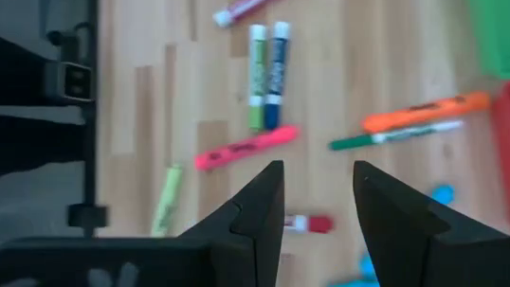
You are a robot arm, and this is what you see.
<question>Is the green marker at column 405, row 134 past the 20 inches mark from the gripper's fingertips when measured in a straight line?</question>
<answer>No.</answer>
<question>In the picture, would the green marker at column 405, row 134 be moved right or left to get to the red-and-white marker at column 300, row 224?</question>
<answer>left</answer>
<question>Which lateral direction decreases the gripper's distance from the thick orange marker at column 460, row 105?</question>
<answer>right</answer>
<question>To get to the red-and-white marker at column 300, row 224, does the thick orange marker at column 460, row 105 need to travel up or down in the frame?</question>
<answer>down</answer>
